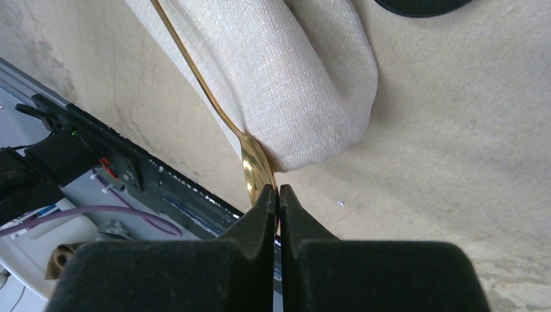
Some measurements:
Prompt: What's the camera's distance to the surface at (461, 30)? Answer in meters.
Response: Somewhere near 0.112 m.

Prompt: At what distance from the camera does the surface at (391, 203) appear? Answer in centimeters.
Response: Depth: 18.7 cm.

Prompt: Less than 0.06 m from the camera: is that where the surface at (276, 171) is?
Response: No

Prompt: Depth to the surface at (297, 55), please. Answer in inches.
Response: Around 4.6 in.

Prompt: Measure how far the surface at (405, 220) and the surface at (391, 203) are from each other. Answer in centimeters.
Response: That's roughly 1.5 cm.

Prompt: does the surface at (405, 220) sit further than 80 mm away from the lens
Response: Yes

